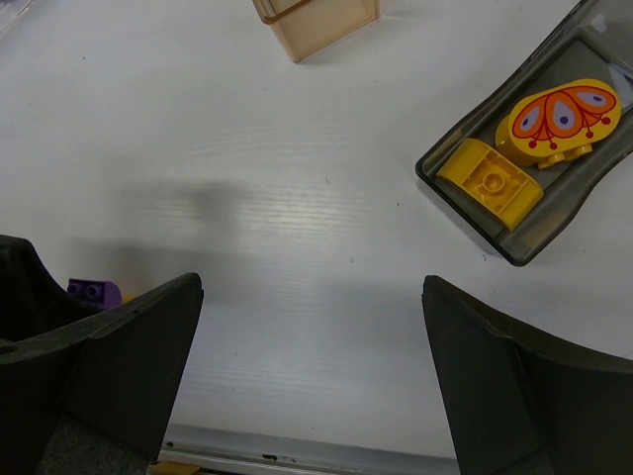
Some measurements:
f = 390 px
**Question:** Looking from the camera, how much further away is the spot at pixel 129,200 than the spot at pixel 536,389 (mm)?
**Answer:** 247

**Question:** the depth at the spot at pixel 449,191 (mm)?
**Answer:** 266

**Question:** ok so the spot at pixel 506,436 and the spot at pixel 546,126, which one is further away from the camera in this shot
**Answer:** spot at pixel 546,126

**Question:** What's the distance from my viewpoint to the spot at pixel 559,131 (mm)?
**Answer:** 229

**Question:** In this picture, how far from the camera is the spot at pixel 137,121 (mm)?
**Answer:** 316

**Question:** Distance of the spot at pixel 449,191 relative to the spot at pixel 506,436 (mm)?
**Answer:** 205

